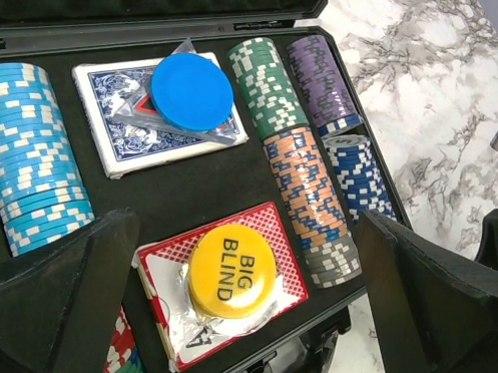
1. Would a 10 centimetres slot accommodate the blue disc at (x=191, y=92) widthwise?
Yes
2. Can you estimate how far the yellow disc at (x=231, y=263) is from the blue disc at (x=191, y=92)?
9.9 centimetres
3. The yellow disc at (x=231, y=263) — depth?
21.0 centimetres
